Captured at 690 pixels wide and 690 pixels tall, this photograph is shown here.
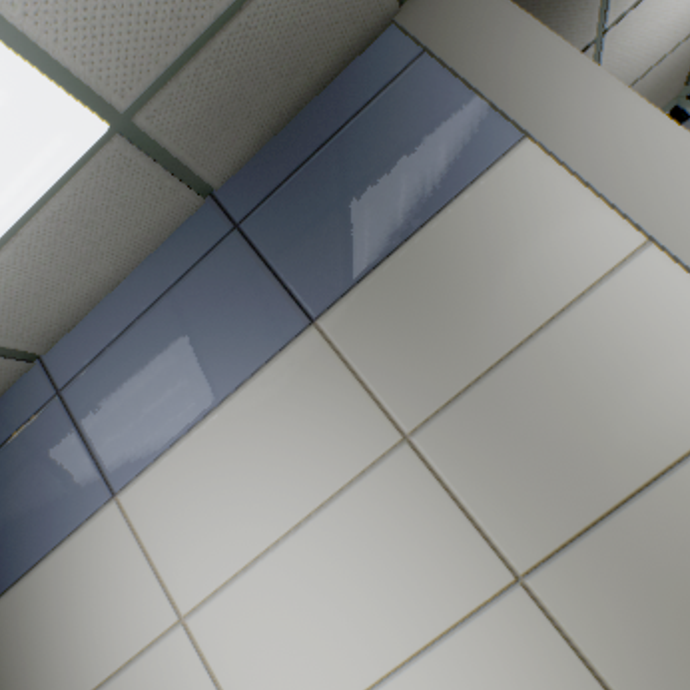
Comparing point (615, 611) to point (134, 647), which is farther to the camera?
point (134, 647)

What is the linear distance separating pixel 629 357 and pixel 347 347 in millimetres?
833

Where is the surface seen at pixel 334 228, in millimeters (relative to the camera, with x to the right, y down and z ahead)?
(-52, -424, 2272)

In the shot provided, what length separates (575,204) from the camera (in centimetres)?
207

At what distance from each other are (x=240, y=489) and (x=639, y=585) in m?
1.20

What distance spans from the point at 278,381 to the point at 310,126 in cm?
97

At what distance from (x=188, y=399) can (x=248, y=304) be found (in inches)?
16.5

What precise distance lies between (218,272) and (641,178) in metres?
1.42

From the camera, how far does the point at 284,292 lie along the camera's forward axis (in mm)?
2286

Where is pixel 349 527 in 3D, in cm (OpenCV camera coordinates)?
(0, 57, 210)

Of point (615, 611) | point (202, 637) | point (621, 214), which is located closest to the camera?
point (615, 611)

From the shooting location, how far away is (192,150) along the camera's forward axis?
2160 mm

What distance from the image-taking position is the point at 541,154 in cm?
212

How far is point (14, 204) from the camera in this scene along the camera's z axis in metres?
1.83

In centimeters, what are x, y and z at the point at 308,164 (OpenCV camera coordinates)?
(-15, -68, 234)

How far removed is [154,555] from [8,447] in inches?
32.1

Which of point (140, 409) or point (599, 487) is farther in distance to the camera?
point (140, 409)

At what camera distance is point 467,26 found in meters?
2.23

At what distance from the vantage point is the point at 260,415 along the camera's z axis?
224cm

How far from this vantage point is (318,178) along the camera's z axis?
2.32 meters

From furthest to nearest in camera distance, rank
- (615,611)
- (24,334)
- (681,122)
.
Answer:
1. (681,122)
2. (24,334)
3. (615,611)

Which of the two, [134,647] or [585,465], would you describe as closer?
[585,465]

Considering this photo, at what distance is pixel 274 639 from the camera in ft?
6.91
